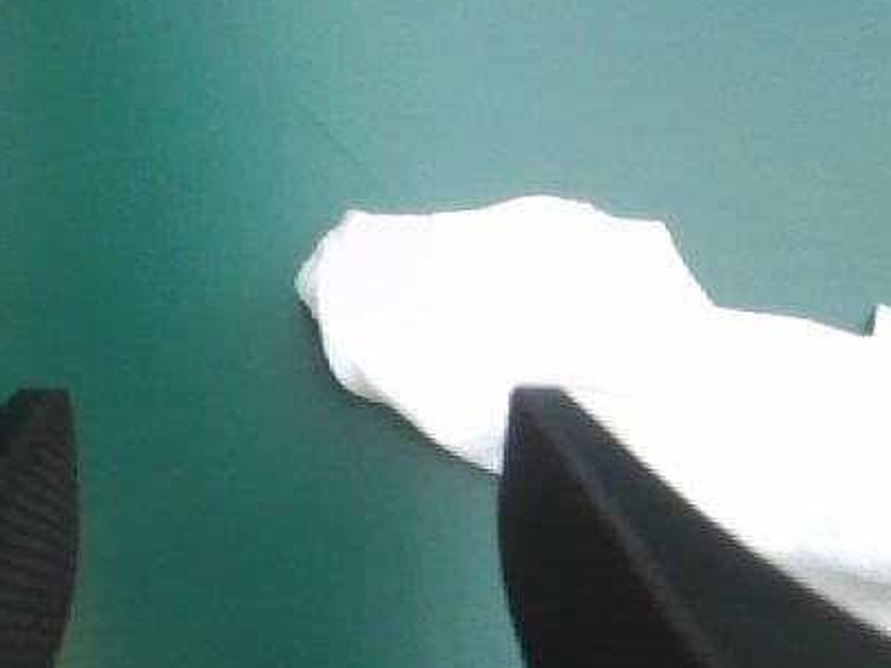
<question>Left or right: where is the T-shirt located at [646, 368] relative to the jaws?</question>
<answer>Right</answer>
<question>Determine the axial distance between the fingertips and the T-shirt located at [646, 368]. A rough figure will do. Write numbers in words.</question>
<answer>Seventeen centimetres</answer>
